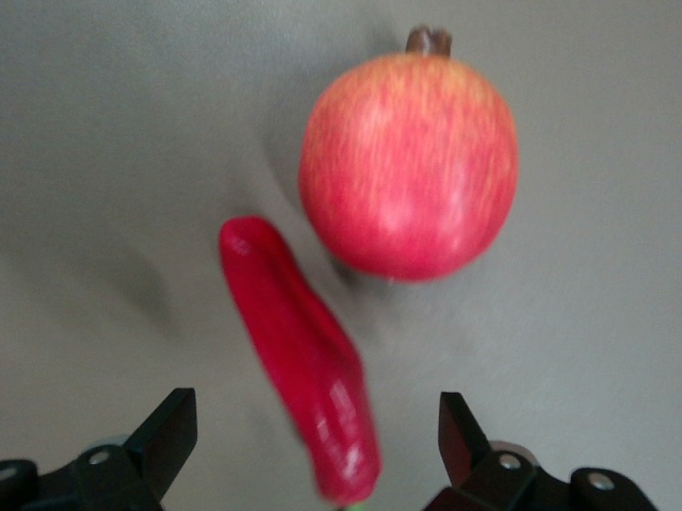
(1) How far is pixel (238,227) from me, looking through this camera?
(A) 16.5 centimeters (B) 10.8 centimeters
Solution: (A) 16.5 centimeters
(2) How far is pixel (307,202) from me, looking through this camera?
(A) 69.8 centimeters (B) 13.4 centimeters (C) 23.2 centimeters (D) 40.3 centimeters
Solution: (B) 13.4 centimeters
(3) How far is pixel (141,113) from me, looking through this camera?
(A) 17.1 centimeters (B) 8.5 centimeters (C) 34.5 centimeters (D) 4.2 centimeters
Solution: (A) 17.1 centimeters
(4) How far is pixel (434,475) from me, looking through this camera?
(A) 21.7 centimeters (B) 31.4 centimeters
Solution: (A) 21.7 centimeters
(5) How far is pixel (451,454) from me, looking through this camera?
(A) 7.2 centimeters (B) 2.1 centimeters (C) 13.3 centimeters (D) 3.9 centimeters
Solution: (C) 13.3 centimeters
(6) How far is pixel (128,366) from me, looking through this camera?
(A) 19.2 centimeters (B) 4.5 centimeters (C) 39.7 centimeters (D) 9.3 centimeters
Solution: (A) 19.2 centimeters
